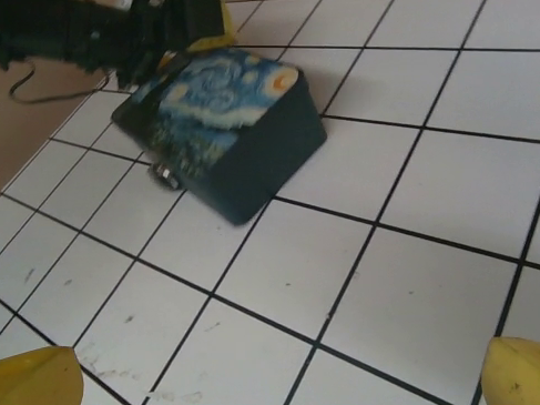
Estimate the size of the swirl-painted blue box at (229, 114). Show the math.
True size ≈ 12.7 cm
Edge pixels: (175, 173), (279, 62)
Size in pixels = sqrt((279 - 175)^2 + (173 - 62)^2) = 152 px
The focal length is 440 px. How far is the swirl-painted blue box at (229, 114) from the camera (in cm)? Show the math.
Depth = focal length * true size / size in pixels = 440 * 12.7 / 152 = 36.8 cm
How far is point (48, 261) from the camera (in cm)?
46.1
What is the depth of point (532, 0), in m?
0.404
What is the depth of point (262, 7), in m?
0.604
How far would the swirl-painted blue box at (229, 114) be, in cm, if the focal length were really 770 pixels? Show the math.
Depth = focal length * true size / size in pixels = 770 * 12.7 / 152 = 64.3 cm
